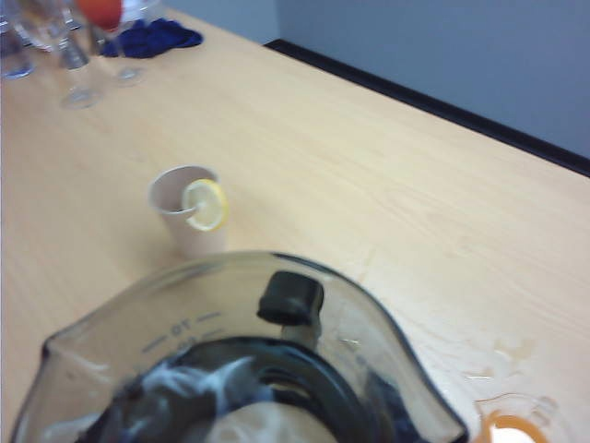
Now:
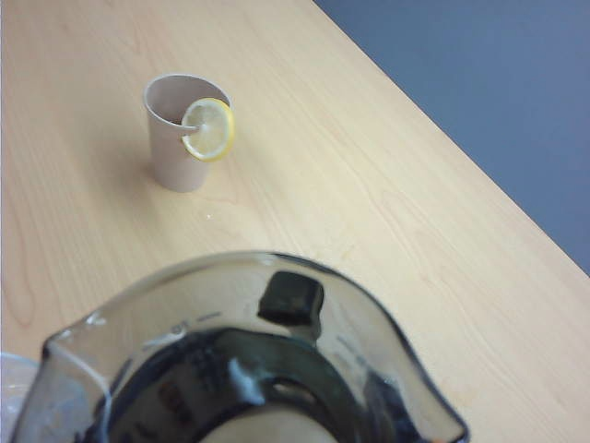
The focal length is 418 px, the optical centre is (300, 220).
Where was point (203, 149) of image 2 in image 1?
[207, 222]
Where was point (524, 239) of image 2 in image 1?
[539, 180]
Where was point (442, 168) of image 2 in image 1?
[437, 146]
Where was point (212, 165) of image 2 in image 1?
[228, 229]
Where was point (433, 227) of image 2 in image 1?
[444, 204]
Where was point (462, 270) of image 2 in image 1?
[484, 233]
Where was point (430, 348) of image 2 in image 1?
[473, 316]
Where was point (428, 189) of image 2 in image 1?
[428, 171]
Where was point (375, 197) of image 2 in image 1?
[380, 199]
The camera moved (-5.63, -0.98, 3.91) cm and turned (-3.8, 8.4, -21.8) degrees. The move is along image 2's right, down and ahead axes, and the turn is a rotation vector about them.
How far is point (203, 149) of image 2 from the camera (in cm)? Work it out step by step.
Match in image 1: (207, 222)
Lens distortion: small
With the camera's turn undone = (207, 222) rotated by (3.8, -8.4, 21.8) degrees = (153, 146)
Shift in x = 153 - 203 = -50 px
Pixels from centre = 153 - 300 = -147 px
Depth = (focal length × move right - pixels from centre × move ahead) / shift = (418 × (-5.63) - (-147) × 3.91) / (-50) = (-2353.34 - (-574.77)) / (-50) = -1778.57 / (-50) = 35.6 cm
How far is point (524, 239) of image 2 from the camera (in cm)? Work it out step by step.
Match in image 1: (539, 180)
Lens distortion: small
With the camera's turn undone = (539, 180) rotated by (3.8, -8.4, 21.8) degrees = (468, 231)
Shift in x = 468 - 524 = -56 px
Pixels from centre = 468 - 300 = 168 px
Depth = (focal length × move right - pixels from centre × move ahead) / shift = (418 × (-5.63) - 168 × 3.91) / (-56) = (-2353.34 - 656.88) / (-56) = -3010.22 / (-56) = 53.8 cm
